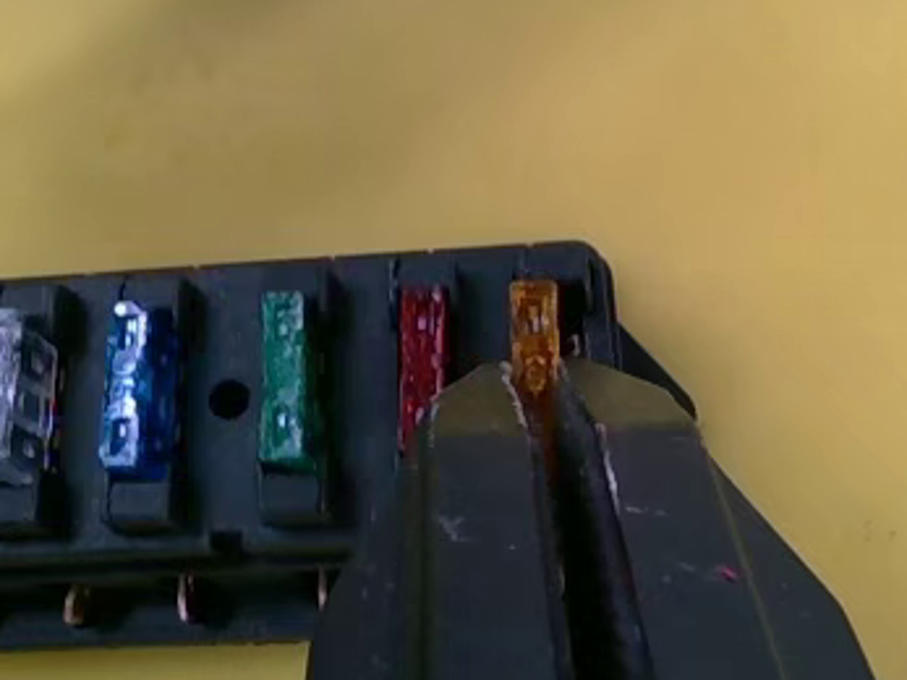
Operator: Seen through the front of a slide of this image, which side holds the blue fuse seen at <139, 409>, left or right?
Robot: left
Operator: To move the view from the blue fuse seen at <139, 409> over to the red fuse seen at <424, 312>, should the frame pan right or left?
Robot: right
